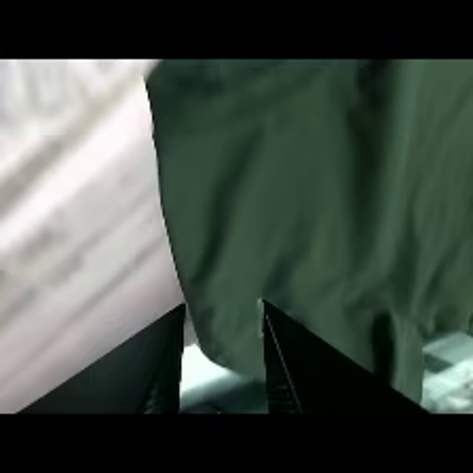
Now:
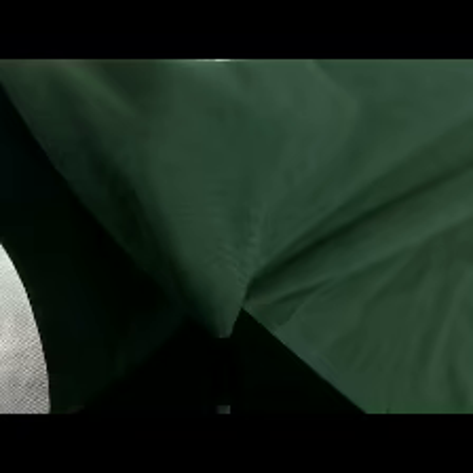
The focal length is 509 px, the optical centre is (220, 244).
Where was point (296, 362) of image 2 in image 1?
on the gripper
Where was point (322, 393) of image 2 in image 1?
on the gripper
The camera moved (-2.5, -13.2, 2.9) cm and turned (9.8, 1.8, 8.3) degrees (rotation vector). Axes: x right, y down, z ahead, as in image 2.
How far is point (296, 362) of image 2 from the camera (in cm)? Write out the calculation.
Match in image 1: it moves with the camera, so can't triangulate
Estimated depth ~ 12.6 cm
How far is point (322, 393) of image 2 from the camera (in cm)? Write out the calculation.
Match in image 1: it moves with the camera, so can't triangulate
Estimated depth ~ 11.3 cm
